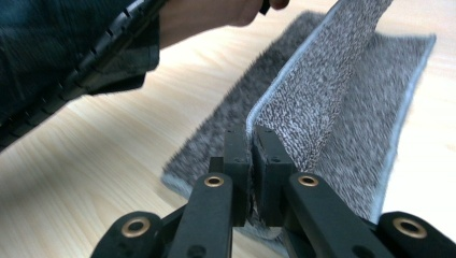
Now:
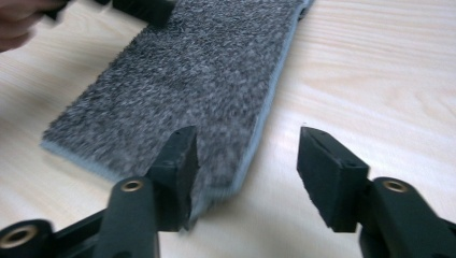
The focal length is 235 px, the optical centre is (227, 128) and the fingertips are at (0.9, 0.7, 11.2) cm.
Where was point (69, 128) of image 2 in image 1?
[192, 164]
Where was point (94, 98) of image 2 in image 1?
[213, 133]
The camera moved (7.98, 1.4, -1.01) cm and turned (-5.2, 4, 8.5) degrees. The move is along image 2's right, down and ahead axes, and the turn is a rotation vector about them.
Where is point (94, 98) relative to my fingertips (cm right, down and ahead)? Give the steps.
Match in image 1: (213, 133)
Lens distortion: small
With the camera's turn undone = (213, 133) rotated by (5.2, -4, -8.5) degrees = (196, 115)
Parallax in x = 196 − 94 = 102 px
Pixels from centre = 196 − 227 = -31 px
Depth = (focal length × move right − pixels from centre × move ahead) / parallax = (235 × 7.98 − (-31) × (-1.01)) / 102 = (1875.3 − 31.31) / 102 = 1843.99 / 102 = 18.1 cm
Right of the camera ≈ -10.4 cm
Down from the camera ≈ -2.4 cm
Offset = (right, down, depth) − fingertips = (-10.4, -2.4, 18.1) − (0.9, 0.7, 11.2) = (-11.3, -3.1, 6.9) cm
Between the fingers? no
